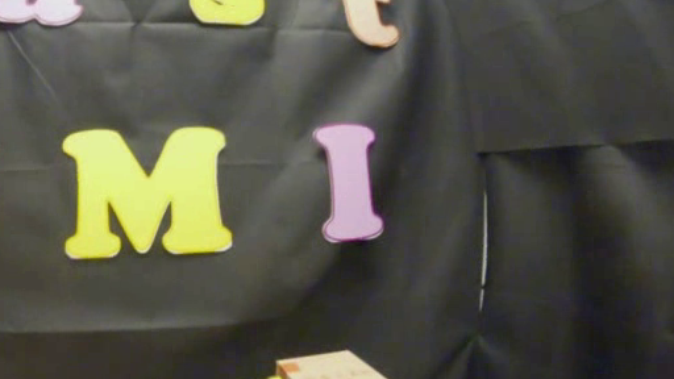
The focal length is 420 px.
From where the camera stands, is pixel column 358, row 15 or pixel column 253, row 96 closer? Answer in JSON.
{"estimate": "pixel column 253, row 96"}
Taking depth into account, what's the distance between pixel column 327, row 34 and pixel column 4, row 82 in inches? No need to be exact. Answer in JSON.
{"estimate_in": 30}
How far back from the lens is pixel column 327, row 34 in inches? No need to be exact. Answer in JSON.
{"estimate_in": 39}
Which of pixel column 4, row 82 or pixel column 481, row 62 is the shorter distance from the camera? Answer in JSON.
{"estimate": "pixel column 4, row 82"}
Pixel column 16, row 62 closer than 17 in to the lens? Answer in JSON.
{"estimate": false}
